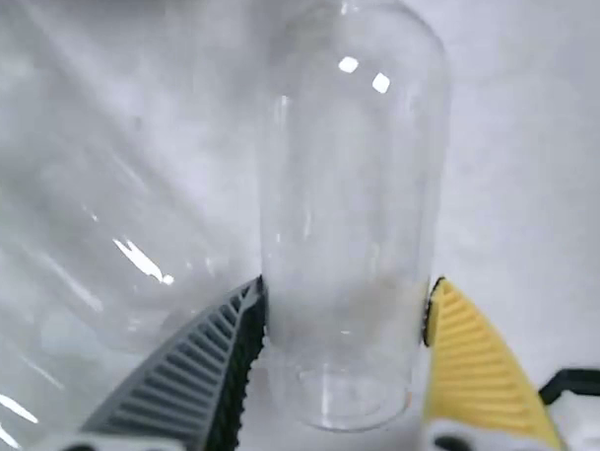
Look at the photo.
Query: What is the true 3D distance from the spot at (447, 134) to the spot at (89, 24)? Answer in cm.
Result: 10.4 cm.
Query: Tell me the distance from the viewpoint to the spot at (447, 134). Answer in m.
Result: 0.126 m.
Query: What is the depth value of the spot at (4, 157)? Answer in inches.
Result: 5.4 in.
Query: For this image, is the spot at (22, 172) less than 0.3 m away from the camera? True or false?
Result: True.
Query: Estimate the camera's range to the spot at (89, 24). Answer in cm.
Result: 12.3 cm.
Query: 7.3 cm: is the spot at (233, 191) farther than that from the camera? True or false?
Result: True.
